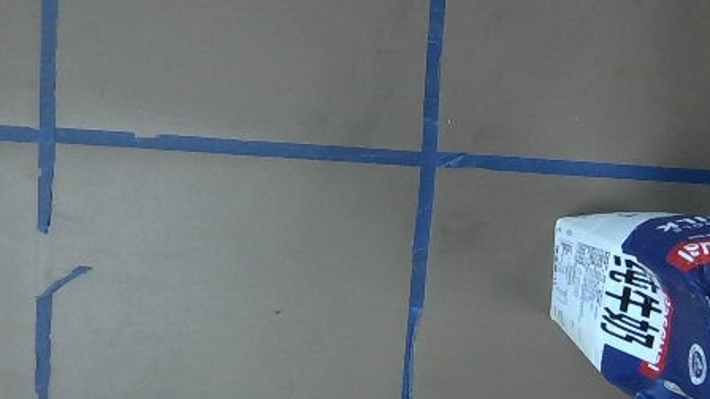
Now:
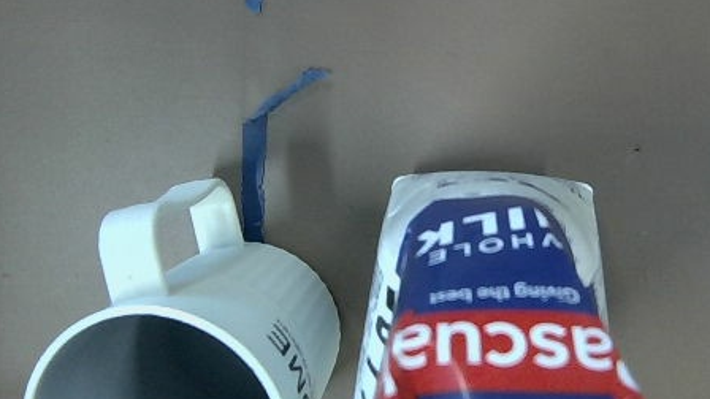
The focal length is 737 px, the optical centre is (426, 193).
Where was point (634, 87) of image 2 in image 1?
[275, 277]
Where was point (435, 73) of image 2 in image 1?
[156, 269]
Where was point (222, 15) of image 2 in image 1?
[23, 234]
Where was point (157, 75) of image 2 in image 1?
out of view
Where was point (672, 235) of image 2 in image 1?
[302, 361]
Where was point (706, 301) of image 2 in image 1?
out of view
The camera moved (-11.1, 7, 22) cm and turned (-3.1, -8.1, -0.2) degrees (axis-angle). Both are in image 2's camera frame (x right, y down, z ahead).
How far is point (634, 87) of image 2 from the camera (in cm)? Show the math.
In image 1: (275, 277)
Lens distortion: small
Corrected for the turn = (275, 277) rotated by (3.1, 8.1, 0.2) degrees = (381, 235)
Shift in x = 381 - 634 = -253 px
Pixels from centre = 381 - 426 = -45 px
Depth = (focal length × move right - pixels from centre × move ahead) / shift = (737 × (-11.1) - (-45) × 22) / (-253) = (-8180.7 - (-990)) / (-253) = -7190.7 / (-253) = 28.4 cm
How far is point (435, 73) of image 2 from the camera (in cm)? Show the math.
In image 1: (156, 269)
Lens distortion: small
Corrected for the turn = (156, 269) rotated by (3.1, 8.1, 0.2) degrees = (270, 226)
Shift in x = 270 - 435 = -165 px
Pixels from centre = 270 - 426 = -156 px
Depth = (focal length × move right - pixels from centre × move ahead) / shift = (737 × (-11.1) - (-156) × 22) / (-165) = (-8180.7 - (-3432)) / (-165) = -4748.7 / (-165) = 28.8 cm
